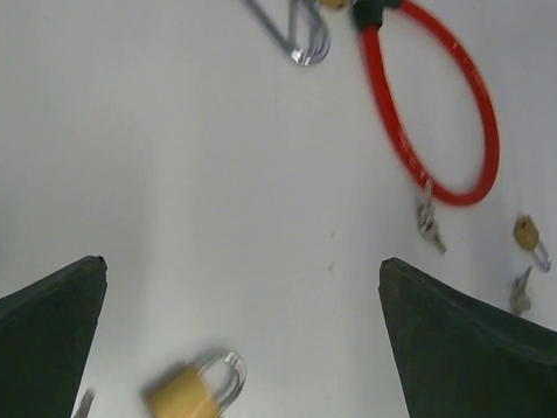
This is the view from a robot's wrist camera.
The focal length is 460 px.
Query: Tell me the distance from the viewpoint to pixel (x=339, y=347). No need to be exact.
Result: approximately 13in
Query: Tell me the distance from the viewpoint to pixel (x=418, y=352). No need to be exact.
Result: approximately 5in
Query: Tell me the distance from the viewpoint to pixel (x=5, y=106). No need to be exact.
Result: approximately 8in
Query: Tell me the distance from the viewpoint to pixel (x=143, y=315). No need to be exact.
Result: approximately 10in
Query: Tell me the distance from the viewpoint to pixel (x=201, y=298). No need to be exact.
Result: approximately 10in
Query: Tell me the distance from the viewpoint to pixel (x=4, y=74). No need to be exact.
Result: approximately 9in
